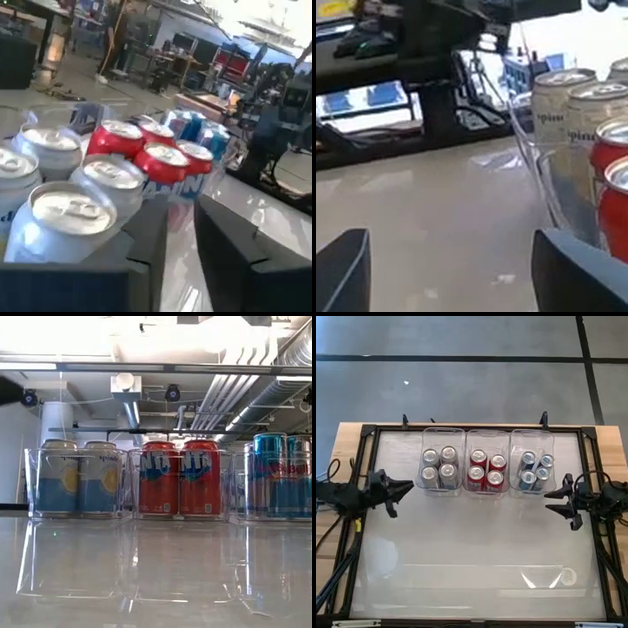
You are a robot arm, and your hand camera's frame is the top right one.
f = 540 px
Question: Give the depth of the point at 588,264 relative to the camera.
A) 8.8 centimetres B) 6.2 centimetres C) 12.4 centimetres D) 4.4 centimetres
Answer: A

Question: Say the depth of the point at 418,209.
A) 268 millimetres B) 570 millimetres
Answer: B

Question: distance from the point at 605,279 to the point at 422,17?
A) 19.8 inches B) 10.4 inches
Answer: A

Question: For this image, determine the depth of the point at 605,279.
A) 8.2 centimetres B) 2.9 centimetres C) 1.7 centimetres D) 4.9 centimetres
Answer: A

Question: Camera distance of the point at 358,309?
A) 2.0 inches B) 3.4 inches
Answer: B

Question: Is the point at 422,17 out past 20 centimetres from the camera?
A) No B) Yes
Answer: B

